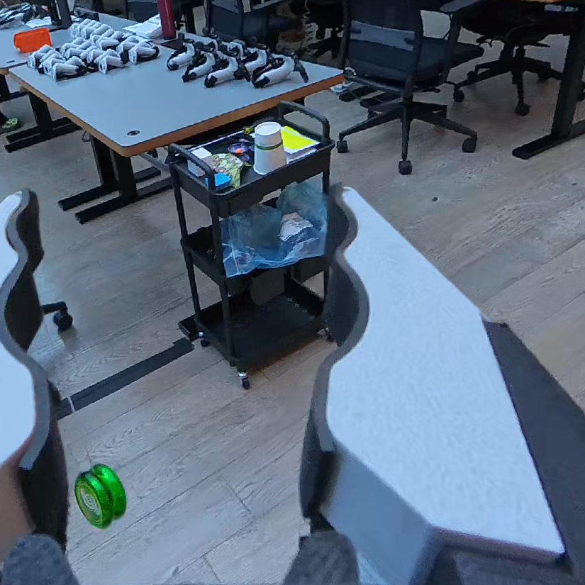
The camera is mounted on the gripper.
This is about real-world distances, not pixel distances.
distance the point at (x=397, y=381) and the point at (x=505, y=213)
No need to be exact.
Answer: My estimate is 2.6 meters.
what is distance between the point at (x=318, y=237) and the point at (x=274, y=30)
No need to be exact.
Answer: Roughly 2.4 meters in a straight line.
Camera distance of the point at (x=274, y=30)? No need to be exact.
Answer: The depth is 3.5 meters.
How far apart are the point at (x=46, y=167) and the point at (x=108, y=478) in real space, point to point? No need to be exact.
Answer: I get 2.6 meters.
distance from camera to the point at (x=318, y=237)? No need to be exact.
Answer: Depth: 1.5 meters.
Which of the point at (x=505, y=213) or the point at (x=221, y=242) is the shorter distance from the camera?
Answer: The point at (x=221, y=242) sits closer.
